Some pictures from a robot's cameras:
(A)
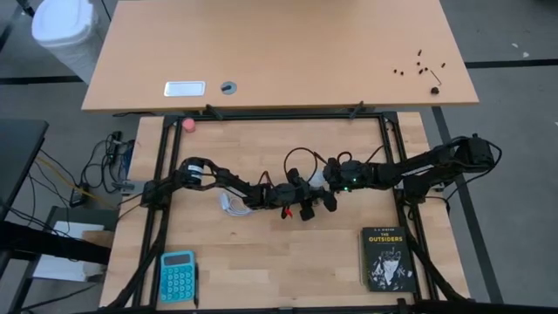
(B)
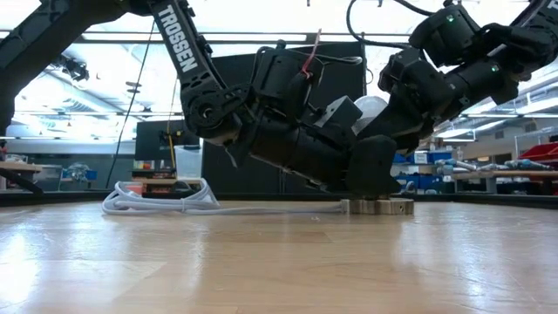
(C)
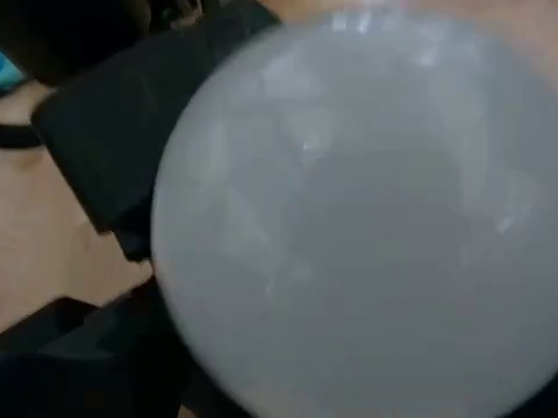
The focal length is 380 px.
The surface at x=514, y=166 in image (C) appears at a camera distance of 0.056 m.
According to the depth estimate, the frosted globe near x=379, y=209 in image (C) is 0.055 m from the camera.
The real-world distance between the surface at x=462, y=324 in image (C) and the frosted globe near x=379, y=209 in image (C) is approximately 0.021 m.
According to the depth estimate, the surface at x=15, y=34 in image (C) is 0.115 m from the camera.
